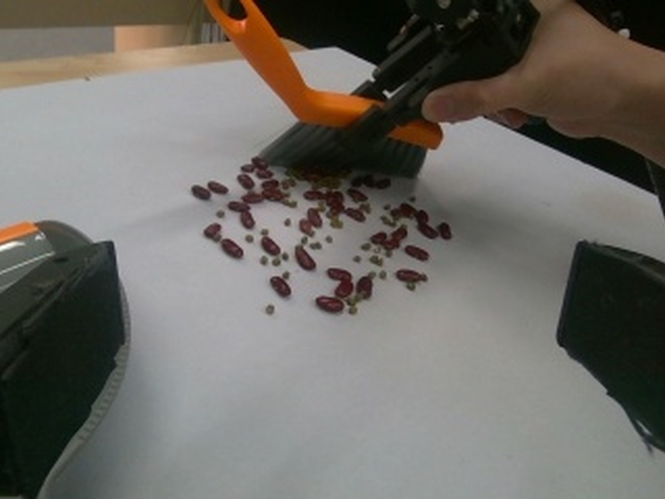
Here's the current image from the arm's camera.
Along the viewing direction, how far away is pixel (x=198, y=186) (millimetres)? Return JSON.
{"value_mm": 303}

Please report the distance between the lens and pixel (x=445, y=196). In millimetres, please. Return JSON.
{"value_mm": 399}

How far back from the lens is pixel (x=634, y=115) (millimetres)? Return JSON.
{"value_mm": 287}

